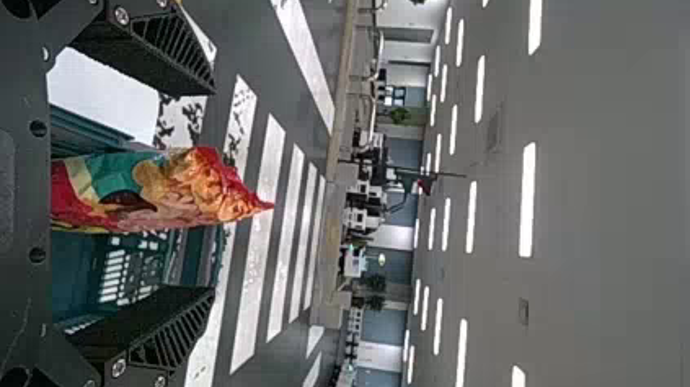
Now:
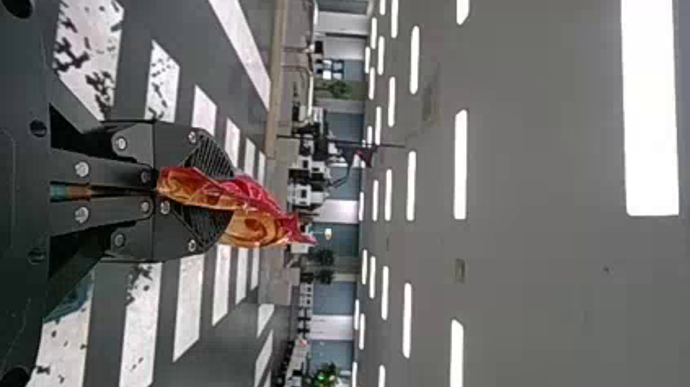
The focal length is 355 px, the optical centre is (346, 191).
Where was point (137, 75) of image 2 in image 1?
[222, 105]
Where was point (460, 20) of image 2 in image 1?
[531, 51]
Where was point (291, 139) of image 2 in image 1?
[350, 164]
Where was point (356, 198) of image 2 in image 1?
[411, 225]
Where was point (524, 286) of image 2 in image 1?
[600, 338]
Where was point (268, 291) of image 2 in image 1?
[319, 313]
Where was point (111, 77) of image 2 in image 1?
[201, 108]
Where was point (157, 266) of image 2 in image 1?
[223, 281]
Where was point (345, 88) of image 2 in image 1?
[405, 115]
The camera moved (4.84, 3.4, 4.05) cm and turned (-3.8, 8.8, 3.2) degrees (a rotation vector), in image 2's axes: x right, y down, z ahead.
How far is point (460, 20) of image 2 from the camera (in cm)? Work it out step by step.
Match in image 1: (531, 51)
Lens distortion: small
With the camera's turn undone = (531, 51) rotated by (3.8, -8.8, -3.2) degrees = (462, 25)
Disparity in y = 25 - 20 = 5 px, too small to triangulate
Estimated depth ≈ 445.6 cm
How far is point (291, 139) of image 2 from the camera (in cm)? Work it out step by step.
Match in image 1: (350, 164)
Lens distortion: small
With the camera's turn undone = (350, 164) rotated by (3.8, -8.8, -3.2) degrees = (293, 141)
Disparity in x = 293 - 291 = 2 px, too small to triangulate
Estimated depth ≈ 670.2 cm
